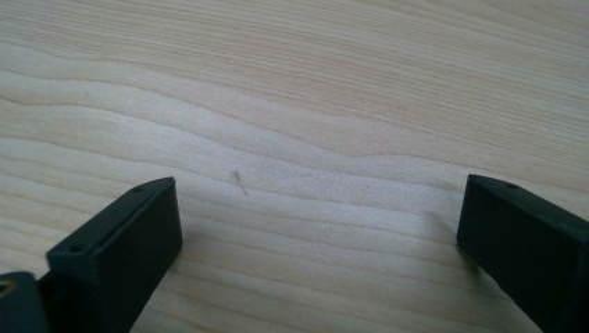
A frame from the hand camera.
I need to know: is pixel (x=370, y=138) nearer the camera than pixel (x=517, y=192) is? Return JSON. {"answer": false}
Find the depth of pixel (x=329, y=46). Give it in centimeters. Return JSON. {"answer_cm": 13.9}
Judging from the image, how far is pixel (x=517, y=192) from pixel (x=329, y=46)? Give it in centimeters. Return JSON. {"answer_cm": 9.9}
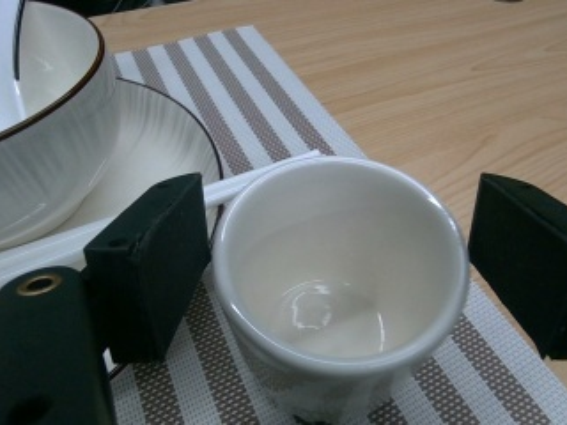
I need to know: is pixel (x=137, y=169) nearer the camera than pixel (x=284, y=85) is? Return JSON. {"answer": true}
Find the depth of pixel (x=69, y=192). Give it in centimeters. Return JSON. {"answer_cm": 14.4}
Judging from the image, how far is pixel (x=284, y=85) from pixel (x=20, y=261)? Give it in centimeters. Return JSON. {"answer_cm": 18.4}
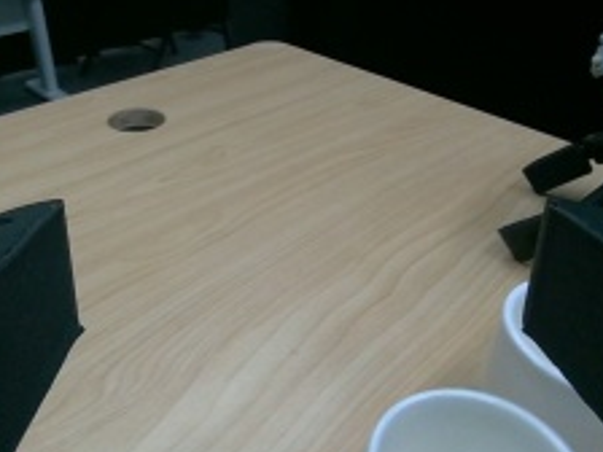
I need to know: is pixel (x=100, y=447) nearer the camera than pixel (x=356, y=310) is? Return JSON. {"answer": true}
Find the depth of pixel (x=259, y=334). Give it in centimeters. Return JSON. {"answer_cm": 30.3}
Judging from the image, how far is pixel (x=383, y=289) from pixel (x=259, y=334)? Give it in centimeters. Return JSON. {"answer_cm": 8.1}
